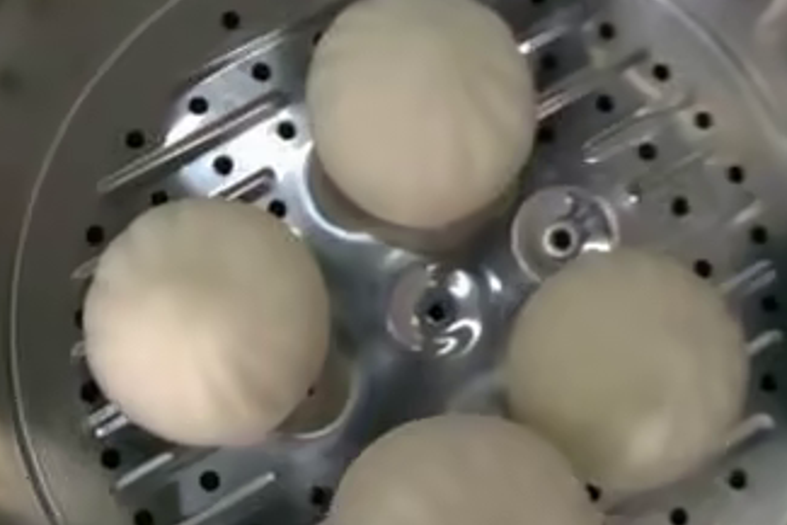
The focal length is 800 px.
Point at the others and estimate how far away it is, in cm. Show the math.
Position in the image: (420, 68)
Opposite edges: (363, 1), (478, 211)
Size in pixels = sqrt((478 - 363)^2 + (211 - 1)^2) = 239 px
Physical size ≈ 7.3 cm
Distance from the camera = focal length * physical size / size in pixels = 800 * 7.3 / 239 = 24.4 cm
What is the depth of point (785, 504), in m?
0.27
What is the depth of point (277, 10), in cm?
27.9
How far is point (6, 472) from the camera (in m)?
0.24
